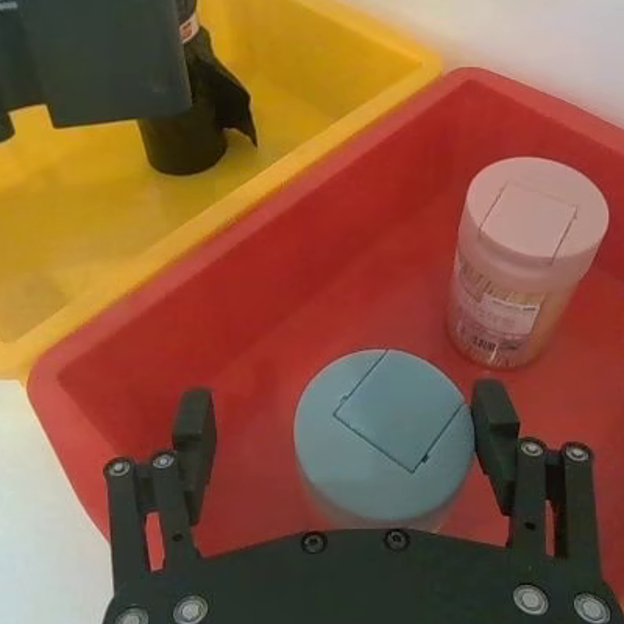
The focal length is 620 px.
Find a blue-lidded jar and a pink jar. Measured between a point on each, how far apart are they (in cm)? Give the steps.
Blue-lidded jar: at (381, 425), depth ~ 15.9 cm
Pink jar: at (526, 259), depth ~ 20.6 cm
Gap across the image ~ 6.9 cm
Depth gap = 20.6 - 15.9 = 4.7 cm
Total distance = sqrt(gap across the image**2 + depth gap**2) = sqrt(6.9**2 + 4.7**2) = 8.3 cm
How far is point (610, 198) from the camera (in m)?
0.266
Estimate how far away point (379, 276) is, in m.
0.296
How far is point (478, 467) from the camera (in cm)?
23.7
